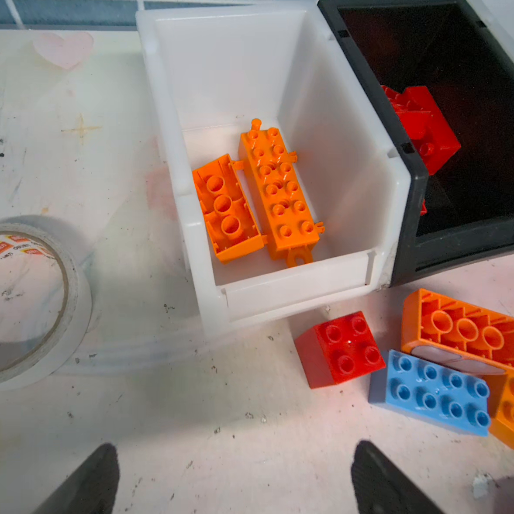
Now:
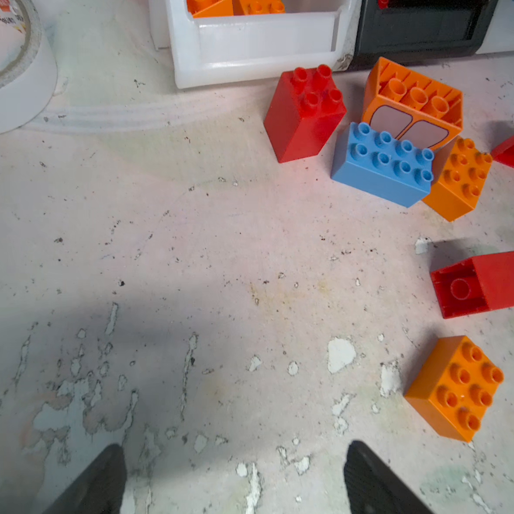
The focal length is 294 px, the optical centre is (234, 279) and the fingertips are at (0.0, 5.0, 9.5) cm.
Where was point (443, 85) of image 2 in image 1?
[494, 313]
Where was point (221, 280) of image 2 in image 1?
out of view
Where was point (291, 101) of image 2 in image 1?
[323, 359]
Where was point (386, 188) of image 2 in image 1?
[434, 422]
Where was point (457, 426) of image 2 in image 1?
out of view
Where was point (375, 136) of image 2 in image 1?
[419, 370]
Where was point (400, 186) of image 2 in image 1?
[452, 427]
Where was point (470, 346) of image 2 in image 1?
out of view
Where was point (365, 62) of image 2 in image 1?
[404, 279]
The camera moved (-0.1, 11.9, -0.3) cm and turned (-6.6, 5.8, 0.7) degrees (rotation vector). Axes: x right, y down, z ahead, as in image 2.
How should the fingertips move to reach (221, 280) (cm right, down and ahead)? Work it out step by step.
In image 1: out of view, so can't triangulate
Depth by eye ~ 17.4 cm
Right of the camera = (x - centre x) * depth / focal length = (221 - 234) * 17.4 / 294 = -0.8 cm
Down from the camera = (y - centre y) * depth / focal length = (280 - 279) * 17.4 / 294 = 0.1 cm
Offset = (right, down, depth) - fingertips = (-0.8, 0.1, 17.4) - (0.0, 5.0, 9.5) = (-0.8, -4.9, 7.9) cm
Would closing now pinch that exact spot? no
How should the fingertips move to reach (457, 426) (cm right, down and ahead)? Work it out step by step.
In image 1: out of view, so can't triangulate
Depth by eye ~ 16.2 cm
Right of the camera ~ 12.4 cm
Down from the camera ~ 7.6 cm
Offset = (right, down, depth) - fingertips = (12.4, 7.6, 16.2) - (0.0, 5.0, 9.5) = (12.4, 2.6, 6.7) cm
Would closing now pinch that exact spot? no
